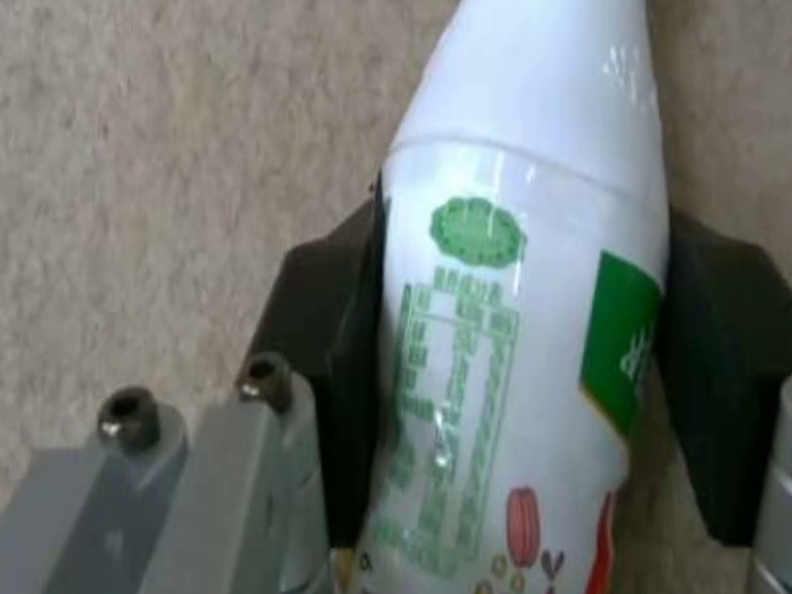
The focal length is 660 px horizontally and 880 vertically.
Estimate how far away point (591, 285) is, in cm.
9.7
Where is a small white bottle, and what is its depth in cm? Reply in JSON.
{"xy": [521, 218], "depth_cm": 9.6}
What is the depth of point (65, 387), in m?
0.154
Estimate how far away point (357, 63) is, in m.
0.148
